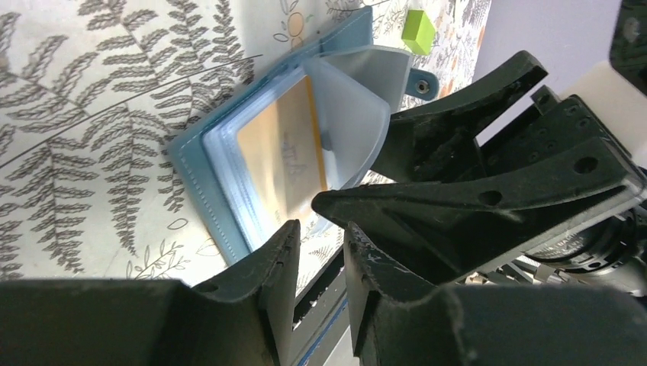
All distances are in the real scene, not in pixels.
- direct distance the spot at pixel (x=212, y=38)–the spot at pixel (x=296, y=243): 8 centimeters.
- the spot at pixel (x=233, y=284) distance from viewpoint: 7 centimeters.
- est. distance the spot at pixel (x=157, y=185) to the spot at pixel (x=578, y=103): 18 centimeters.
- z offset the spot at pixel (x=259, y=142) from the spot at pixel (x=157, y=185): 3 centimeters.
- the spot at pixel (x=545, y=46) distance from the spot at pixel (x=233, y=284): 73 centimeters.
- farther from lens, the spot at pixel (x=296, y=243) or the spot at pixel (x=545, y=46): The spot at pixel (x=545, y=46).
